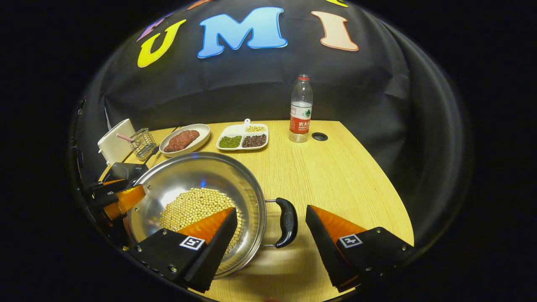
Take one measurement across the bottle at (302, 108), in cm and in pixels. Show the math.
Real size ≈ 5.7 cm
Edge pixels: (290, 107), (311, 109)
Apparent size = √((311 - 290)² + (109 - 107)²) = 21 px
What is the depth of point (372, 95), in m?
0.409
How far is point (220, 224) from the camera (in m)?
0.102
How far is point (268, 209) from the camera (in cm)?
23.5
